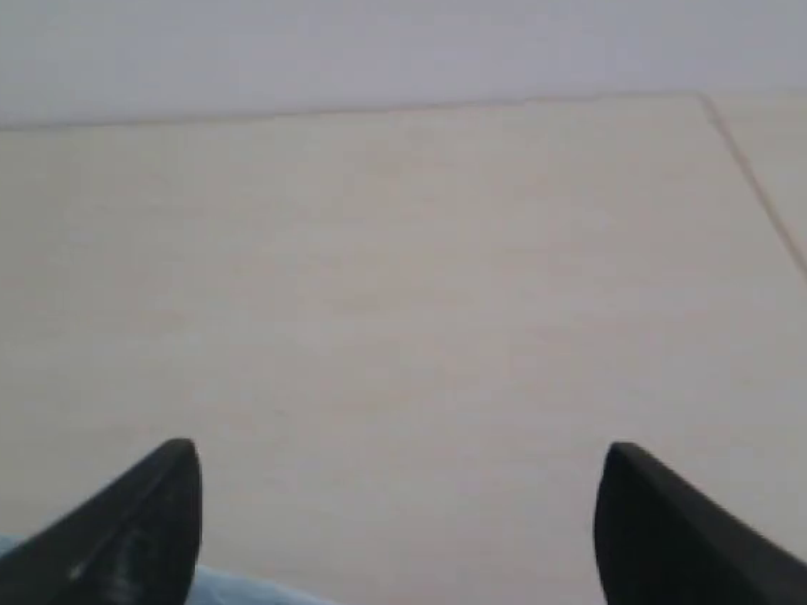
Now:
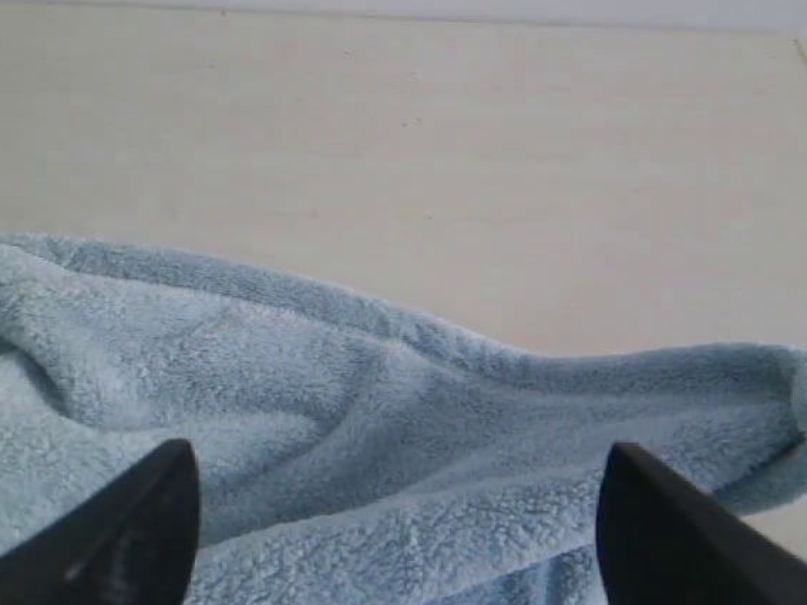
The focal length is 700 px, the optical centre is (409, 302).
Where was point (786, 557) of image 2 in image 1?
on the gripper
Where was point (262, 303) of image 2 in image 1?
hidden
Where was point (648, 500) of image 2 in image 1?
on the gripper
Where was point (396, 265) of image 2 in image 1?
[236, 498]
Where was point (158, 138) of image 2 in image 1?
out of view
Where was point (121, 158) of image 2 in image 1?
out of view
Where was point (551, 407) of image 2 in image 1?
out of view
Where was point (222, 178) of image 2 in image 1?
out of view
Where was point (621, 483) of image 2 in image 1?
on the gripper
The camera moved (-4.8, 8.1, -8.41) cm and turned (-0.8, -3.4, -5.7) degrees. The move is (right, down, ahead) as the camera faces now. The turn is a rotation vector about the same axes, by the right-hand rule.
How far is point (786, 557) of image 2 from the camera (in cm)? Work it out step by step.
In image 1: it moves with the camera, so can't triangulate
Depth: about 8.4 cm
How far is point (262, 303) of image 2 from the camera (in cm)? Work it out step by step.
In image 1: hidden, so can't triangulate
Depth: about 32.9 cm
